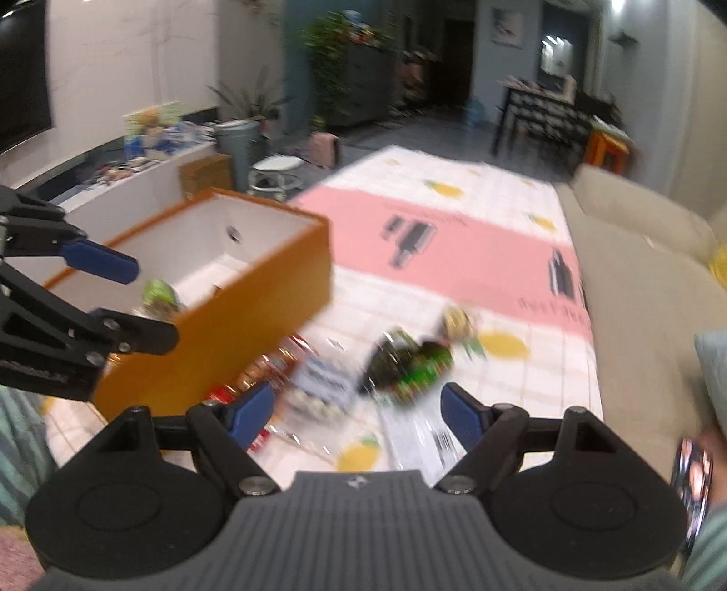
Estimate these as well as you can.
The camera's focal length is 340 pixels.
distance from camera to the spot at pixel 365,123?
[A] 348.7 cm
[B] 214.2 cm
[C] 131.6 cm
A
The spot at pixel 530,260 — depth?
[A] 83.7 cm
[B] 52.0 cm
B
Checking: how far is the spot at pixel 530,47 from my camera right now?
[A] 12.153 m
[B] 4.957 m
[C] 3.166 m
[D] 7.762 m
C
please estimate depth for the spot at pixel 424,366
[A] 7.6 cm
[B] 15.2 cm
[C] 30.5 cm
C
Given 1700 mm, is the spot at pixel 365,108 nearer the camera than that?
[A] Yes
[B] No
B
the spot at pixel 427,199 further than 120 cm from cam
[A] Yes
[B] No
B
